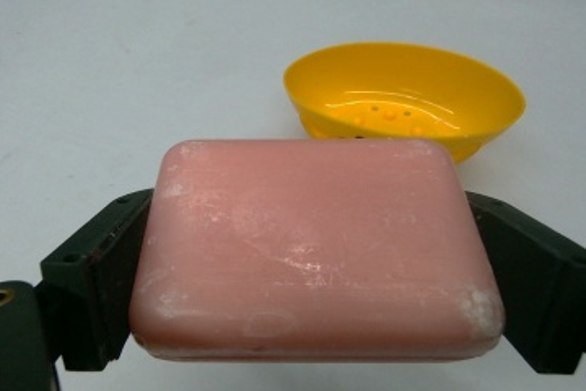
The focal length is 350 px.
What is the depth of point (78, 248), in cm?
6.8
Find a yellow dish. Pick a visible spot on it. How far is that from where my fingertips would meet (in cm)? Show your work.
Where the fingertips would meet: pixel (302, 222), depth ≈ 11.2 cm
Yellow dish: pixel (406, 98), depth ≈ 22.3 cm
Forward = object depth - fingertip depth = 22.3 - 11.2 = 11.1 cm
Right of the fingertips ≈ 7.5 cm
Down from the fingertips ≈ -7.0 cm
Total distance = sqrt(forward^2 + right^2 + down^2) = sqrt(11.1^2 + 7.5^2 + (-7.0)^2) = 15.1 cm
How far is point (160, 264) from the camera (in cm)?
7.1
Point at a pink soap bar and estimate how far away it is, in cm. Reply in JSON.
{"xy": [313, 251], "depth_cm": 7.1}
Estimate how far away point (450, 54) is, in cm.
20.5
